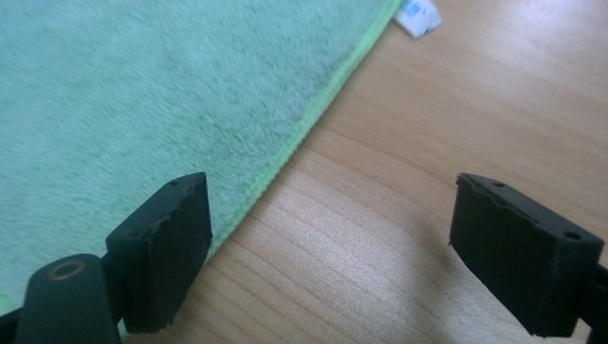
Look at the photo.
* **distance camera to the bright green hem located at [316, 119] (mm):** 131
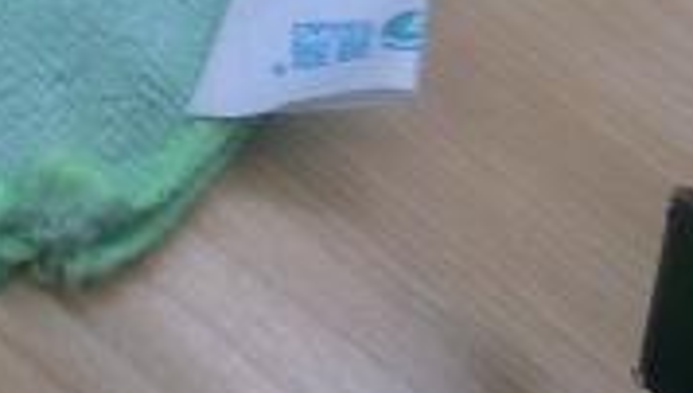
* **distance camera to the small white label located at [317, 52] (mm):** 112
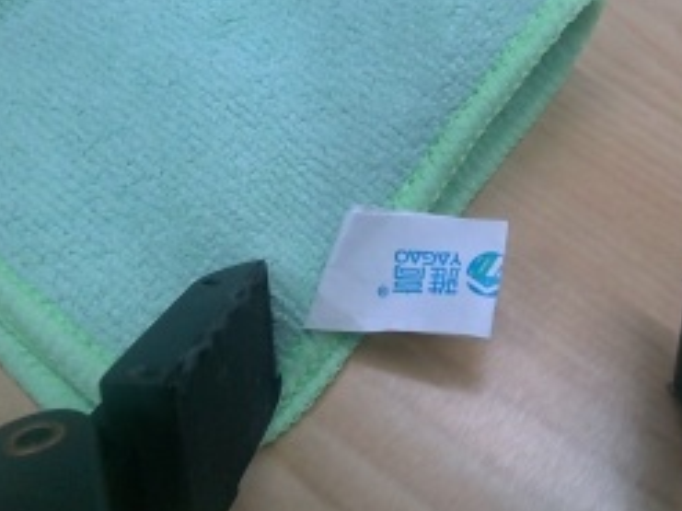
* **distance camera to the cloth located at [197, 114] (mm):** 116
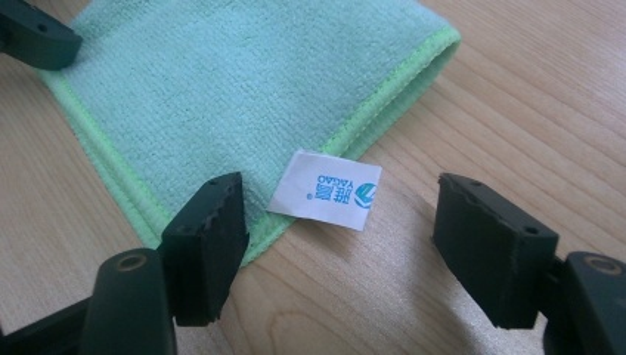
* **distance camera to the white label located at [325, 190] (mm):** 104
